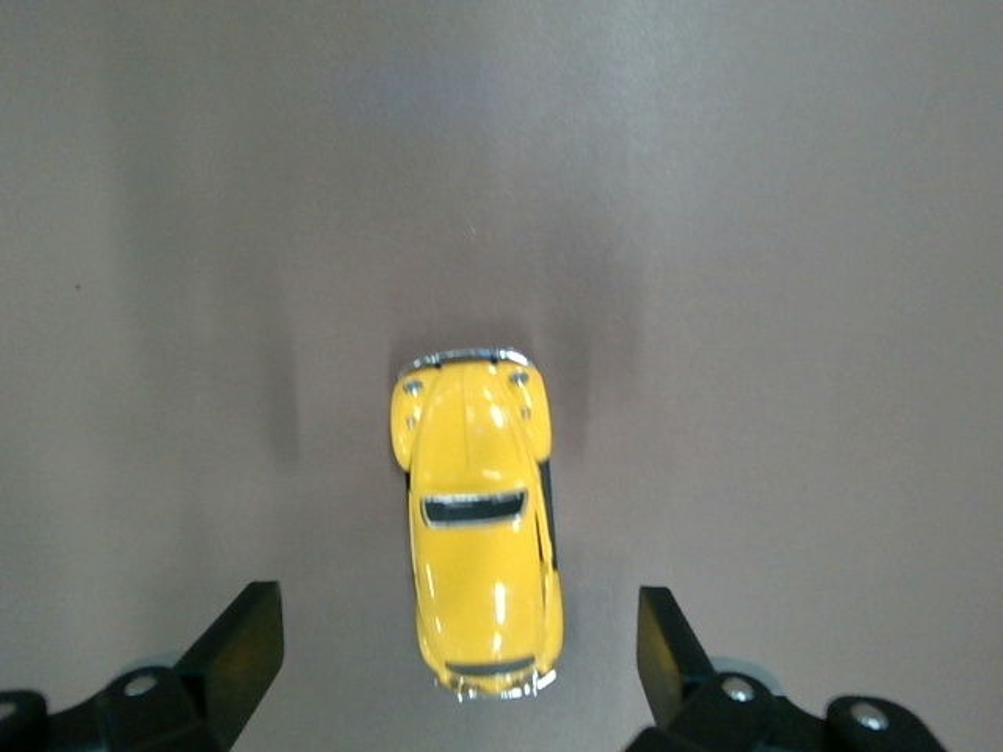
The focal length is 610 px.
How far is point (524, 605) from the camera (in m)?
0.168
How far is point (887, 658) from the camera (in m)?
0.210
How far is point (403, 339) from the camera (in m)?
0.190
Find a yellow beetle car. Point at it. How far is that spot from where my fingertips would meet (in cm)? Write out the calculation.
Where the fingertips would meet: at (465, 599), depth: about 16.4 cm
Yellow beetle car: at (467, 408), depth: about 16.9 cm
Forward = object depth - fingertip depth = 16.9 - 16.4 = 0.5 cm
Right of the fingertips: about 0.0 cm
Down from the fingertips: about -5.1 cm
Distance = sqrt(forward^2 + right^2 + down^2) = sqrt(0.5^2 + 0.0^2 + (-5.1)^2) = 5.1 cm
